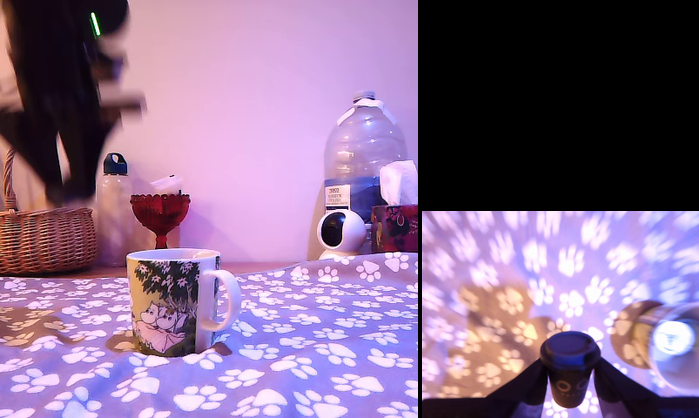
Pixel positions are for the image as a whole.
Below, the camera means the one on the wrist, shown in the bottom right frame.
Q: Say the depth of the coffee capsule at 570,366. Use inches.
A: Roughly 3.8 in.
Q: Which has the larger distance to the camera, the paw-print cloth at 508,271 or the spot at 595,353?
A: The paw-print cloth at 508,271.
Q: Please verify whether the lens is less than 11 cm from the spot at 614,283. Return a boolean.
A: False
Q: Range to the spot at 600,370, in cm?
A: Roughly 10.3 cm.
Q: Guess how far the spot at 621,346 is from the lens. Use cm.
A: Roughly 24.7 cm.
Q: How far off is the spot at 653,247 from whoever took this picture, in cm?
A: Roughly 23.1 cm.
